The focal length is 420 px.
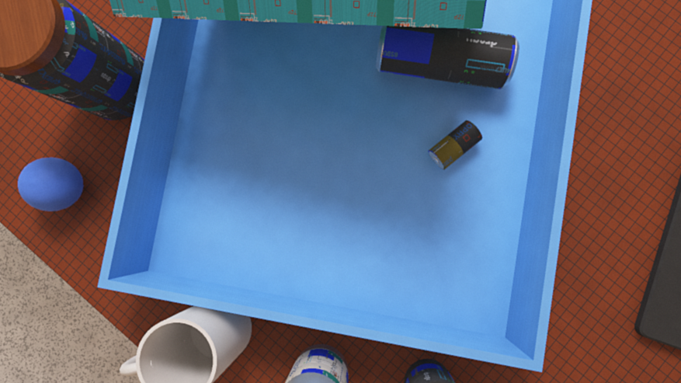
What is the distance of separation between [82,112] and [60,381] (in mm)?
1082

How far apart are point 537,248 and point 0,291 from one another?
1.464m

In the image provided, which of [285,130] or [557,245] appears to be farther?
[285,130]

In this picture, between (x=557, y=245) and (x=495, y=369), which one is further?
(x=495, y=369)

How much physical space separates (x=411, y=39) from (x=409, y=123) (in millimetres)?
88

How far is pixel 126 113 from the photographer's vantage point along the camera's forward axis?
455 mm

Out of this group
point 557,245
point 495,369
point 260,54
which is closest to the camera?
point 557,245

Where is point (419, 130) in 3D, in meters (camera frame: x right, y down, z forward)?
(0.085, -0.066, 0.448)

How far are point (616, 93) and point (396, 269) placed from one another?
0.980ft

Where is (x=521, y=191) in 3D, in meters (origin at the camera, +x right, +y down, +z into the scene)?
(0.190, 0.000, 0.437)

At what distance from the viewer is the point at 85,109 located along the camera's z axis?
1.391ft

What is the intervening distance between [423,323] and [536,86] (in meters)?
0.277

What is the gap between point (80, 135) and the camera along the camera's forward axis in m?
0.472

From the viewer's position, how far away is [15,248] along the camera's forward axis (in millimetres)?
1227

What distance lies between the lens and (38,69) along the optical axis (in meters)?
0.332

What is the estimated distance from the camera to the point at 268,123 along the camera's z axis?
0.458 metres

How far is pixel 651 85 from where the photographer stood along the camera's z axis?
441mm

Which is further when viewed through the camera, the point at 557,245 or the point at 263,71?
the point at 263,71

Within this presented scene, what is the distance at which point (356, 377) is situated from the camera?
0.435 m

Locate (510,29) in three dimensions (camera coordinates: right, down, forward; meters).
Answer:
(0.184, -0.175, 0.451)

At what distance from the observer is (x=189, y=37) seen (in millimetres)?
457

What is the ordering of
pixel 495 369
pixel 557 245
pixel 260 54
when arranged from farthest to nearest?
pixel 260 54
pixel 495 369
pixel 557 245

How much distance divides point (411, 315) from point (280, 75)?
0.966ft
